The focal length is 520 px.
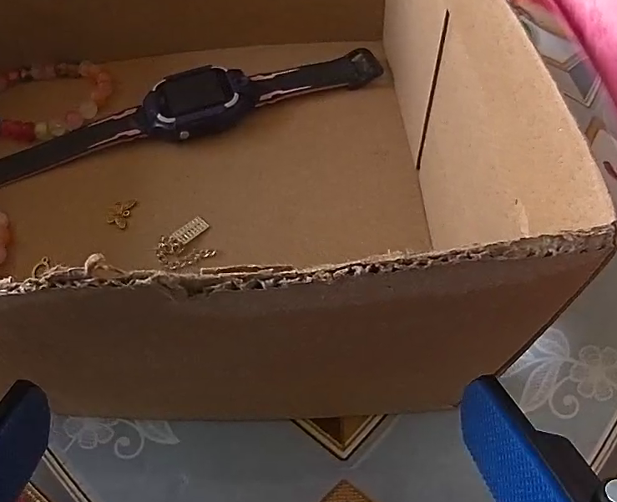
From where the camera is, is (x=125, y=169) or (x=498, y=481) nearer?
(x=498, y=481)

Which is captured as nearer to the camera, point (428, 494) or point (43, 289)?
point (43, 289)

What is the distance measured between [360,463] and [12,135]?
0.243 metres

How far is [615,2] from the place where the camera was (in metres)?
0.267

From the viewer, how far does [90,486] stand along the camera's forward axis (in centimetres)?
15.1

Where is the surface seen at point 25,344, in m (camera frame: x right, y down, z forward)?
(-0.060, 0.020, 0.096)

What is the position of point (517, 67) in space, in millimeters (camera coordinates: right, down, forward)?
(49, -42, 107)

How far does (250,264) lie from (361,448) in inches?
3.26

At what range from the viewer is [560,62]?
0.238m

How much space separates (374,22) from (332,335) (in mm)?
224

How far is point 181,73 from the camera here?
0.249m

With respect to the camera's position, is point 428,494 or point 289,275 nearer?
point 289,275

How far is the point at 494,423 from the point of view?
9.7 centimetres

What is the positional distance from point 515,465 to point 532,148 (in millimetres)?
67

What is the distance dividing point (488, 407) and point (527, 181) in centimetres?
5.0

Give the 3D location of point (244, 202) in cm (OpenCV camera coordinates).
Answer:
(-2.7, -2.1, 21.7)

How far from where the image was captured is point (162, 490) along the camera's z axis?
15.2 centimetres

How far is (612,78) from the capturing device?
0.828 ft

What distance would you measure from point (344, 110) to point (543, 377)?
0.154 m

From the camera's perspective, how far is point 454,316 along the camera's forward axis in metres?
0.092

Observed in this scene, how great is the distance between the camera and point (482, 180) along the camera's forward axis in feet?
0.457

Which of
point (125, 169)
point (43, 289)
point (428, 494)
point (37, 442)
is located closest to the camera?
point (43, 289)

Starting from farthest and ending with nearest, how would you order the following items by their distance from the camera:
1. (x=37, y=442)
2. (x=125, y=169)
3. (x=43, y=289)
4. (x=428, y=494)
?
(x=125, y=169)
(x=428, y=494)
(x=37, y=442)
(x=43, y=289)
